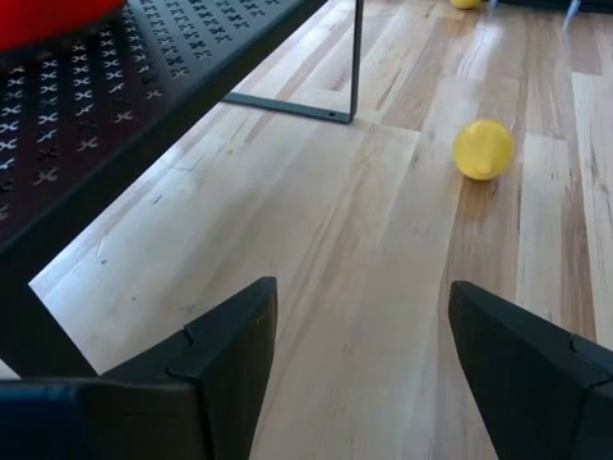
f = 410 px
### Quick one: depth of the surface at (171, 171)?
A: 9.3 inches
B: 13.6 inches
B

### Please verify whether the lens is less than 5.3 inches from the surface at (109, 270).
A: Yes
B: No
B

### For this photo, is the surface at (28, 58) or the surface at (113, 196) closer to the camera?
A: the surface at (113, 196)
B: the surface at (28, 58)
A

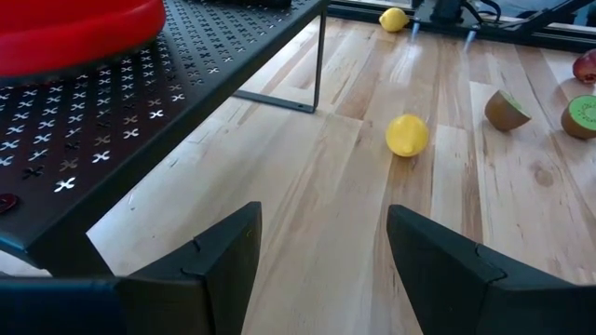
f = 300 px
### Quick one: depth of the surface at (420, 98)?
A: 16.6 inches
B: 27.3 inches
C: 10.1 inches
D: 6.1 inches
A

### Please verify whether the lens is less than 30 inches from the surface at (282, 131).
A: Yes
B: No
A

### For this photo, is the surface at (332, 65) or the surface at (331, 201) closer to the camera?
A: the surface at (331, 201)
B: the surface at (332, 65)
A

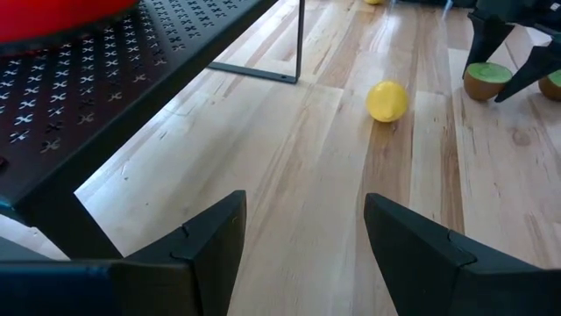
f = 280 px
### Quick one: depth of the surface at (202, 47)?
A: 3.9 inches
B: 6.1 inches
B

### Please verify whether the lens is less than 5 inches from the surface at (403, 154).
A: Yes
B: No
B

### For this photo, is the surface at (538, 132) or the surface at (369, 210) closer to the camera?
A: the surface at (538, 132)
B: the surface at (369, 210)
B

